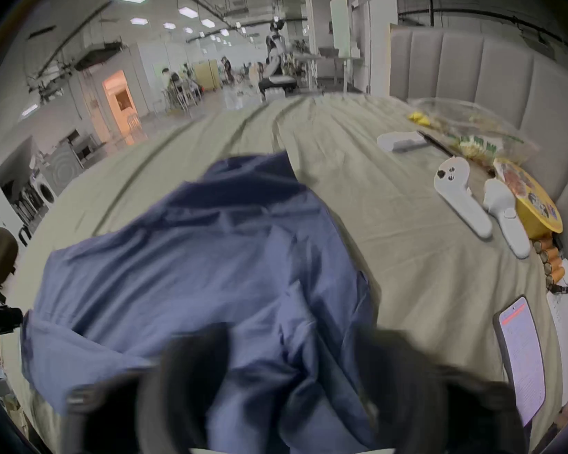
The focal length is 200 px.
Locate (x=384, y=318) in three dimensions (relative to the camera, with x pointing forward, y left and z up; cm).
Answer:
(13.6, -8.4, -7.5)

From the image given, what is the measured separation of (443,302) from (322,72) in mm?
5070

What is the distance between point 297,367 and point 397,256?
0.140m

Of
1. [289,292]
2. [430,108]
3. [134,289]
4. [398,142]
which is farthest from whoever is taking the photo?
[430,108]

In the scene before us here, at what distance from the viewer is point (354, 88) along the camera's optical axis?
300.4cm

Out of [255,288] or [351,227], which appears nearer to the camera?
[255,288]

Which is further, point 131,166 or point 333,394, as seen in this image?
point 131,166

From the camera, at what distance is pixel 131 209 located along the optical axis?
293mm

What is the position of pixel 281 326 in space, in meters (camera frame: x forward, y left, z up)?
(0.140, 0.003, -0.077)

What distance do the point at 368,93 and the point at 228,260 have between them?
11.426 ft

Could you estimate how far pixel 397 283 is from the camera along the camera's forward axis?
0.507ft

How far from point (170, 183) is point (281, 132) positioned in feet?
0.854

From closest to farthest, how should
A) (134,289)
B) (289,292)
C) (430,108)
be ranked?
(289,292) → (134,289) → (430,108)

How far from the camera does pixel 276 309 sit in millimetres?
151

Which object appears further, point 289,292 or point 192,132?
point 192,132

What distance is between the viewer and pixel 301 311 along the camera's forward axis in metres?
0.137

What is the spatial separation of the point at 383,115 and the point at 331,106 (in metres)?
0.171

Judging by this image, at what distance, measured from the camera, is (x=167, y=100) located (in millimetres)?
4515

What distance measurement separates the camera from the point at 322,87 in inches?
128.72

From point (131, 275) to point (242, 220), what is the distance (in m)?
0.163

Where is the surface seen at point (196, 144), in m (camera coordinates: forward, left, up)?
(0.446, 0.224, 0.213)

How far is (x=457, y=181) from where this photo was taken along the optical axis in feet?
0.650

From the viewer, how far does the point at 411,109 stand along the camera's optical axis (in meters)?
0.526
